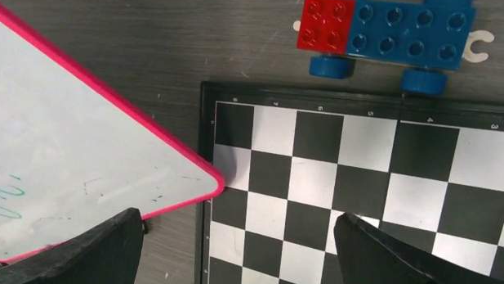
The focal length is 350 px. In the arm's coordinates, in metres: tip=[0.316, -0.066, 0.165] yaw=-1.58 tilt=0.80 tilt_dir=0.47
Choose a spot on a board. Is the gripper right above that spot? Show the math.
Board: pixel (36, 154)
Going straight down, the gripper lands at: (315, 171)
Gap right in the picture: about -0.190 m
Gap up in the picture: about 0.013 m
Picture right, in the arm's axes = (cos(yaw), sin(yaw)) = (cos(-1.58), sin(-1.58)) = (-0.009, -1.000)
Picture up, in the arm's axes = (-sin(yaw), cos(yaw)) = (1.000, -0.009)
Move = gap right * picture right + gap up * picture up = -0.190 * (-0.009, -1.000) + 0.013 * (1.000, -0.009) = (0.015, 0.190) m
New position = tip + move = (0.316, -0.066) + (0.015, 0.190) = (0.331, 0.124) m
Length of the move = sqrt(0.015^2 + 0.190^2) = 0.191 m
Lined up (within 0.02 m)? 0.191 >= 0.02, so no
